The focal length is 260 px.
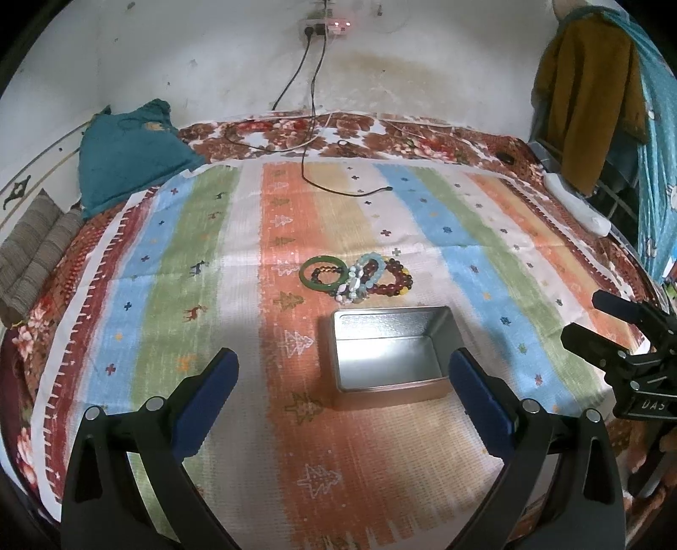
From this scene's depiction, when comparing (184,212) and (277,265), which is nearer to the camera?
(277,265)

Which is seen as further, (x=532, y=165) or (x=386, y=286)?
(x=532, y=165)

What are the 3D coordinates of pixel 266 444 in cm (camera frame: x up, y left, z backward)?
(-16.7, 7.8, -21.7)

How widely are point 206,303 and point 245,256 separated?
0.342 feet

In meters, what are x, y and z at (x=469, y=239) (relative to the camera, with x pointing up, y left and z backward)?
(0.084, -0.267, -0.501)

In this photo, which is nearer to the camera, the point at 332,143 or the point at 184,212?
the point at 184,212

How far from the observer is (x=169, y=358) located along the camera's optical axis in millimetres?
267

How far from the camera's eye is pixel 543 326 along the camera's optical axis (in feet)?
1.19

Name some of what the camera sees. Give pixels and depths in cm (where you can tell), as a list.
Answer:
- bed (487,262): 45.8 cm
- bracelets (358,277)
- empty tin (387,349): 31.1 cm
- green bangle (322,273)

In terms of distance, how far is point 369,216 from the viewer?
0.52 meters

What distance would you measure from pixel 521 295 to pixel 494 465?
1.052ft

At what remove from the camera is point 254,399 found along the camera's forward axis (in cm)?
24.9

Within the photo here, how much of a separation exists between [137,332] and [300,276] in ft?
0.88

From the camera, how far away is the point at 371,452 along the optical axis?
0.23 meters

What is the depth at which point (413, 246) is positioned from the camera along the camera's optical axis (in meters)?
0.46

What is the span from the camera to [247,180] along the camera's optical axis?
22.77 inches

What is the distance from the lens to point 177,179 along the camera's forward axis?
0.55 metres

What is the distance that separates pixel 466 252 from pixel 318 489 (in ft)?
1.51
